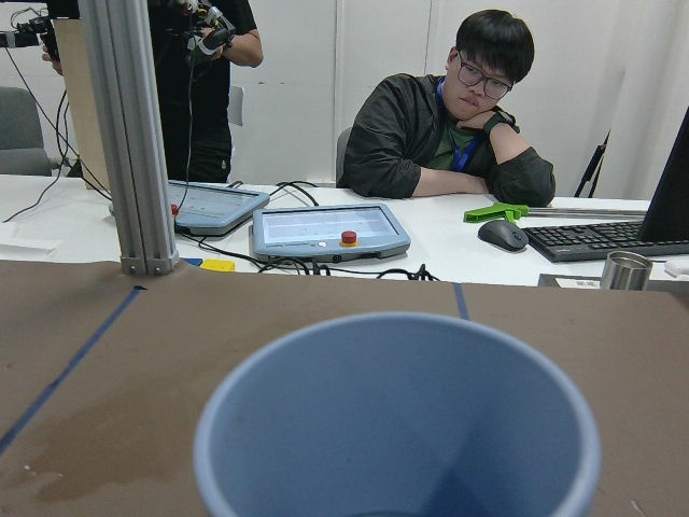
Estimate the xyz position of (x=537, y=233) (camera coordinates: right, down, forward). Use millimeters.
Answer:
(397, -49, 1030)

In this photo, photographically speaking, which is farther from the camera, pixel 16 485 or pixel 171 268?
pixel 171 268

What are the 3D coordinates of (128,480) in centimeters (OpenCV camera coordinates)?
(-16.0, 16.6, 36.7)

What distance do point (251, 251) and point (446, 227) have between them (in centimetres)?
42.4

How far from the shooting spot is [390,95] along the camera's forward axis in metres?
1.29

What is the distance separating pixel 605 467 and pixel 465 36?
3.521ft

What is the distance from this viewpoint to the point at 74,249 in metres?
0.95

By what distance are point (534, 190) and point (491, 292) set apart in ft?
2.09

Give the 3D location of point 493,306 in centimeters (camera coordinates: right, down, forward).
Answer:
(17.9, 6.0, 60.2)

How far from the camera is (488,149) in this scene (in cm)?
128.2

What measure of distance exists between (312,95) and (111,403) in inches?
85.58

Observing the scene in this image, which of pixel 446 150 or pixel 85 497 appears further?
pixel 446 150

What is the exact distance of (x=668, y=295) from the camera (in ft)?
2.08

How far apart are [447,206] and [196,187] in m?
0.60

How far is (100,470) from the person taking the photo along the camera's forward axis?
37.5cm

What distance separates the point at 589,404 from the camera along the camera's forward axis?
454 mm

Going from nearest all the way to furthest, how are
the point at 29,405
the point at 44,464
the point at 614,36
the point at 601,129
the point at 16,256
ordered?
1. the point at 44,464
2. the point at 29,405
3. the point at 16,256
4. the point at 614,36
5. the point at 601,129

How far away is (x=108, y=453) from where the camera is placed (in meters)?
0.39

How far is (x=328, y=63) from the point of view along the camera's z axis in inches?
92.43

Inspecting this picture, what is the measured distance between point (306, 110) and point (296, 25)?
38.0cm

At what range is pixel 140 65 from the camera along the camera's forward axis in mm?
534

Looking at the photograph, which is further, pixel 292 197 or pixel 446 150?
pixel 446 150

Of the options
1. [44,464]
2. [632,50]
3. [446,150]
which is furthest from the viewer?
[632,50]
